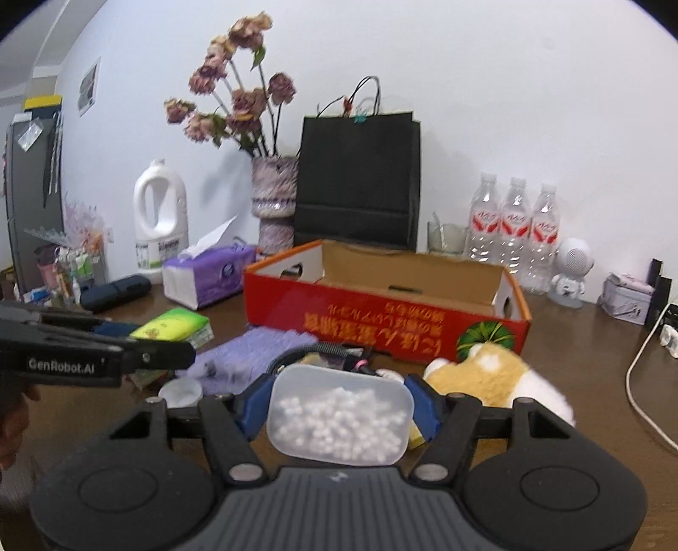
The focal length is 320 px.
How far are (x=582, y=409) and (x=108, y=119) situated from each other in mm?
2038

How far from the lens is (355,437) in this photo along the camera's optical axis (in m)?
0.109

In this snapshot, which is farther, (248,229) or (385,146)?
(248,229)

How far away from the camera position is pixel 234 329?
0.392 metres

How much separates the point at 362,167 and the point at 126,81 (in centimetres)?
141.4

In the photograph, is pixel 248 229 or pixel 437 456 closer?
pixel 437 456

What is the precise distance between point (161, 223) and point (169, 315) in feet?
1.475

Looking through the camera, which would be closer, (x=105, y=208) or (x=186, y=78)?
(x=186, y=78)

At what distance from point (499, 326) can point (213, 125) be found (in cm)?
70.6

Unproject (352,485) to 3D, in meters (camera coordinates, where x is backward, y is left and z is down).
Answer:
(-0.053, -0.002, 0.034)

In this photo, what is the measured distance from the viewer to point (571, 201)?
498 millimetres

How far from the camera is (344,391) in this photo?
115mm

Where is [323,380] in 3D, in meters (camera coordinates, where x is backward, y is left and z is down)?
(-0.116, 0.006, 0.028)

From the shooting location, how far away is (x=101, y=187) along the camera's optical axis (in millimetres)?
1281

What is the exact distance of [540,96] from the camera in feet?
1.456

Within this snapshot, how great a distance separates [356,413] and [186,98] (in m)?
1.215

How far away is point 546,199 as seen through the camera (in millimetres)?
499

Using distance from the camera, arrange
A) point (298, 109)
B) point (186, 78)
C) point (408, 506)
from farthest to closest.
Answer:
point (186, 78) → point (298, 109) → point (408, 506)

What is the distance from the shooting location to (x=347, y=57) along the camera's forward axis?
1.940ft

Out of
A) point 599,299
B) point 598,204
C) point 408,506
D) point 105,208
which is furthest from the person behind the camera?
point 105,208

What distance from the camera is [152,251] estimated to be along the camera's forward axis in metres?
0.517

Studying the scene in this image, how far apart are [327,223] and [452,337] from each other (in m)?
0.427

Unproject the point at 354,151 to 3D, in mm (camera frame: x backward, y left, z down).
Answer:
(-579, -27, -308)
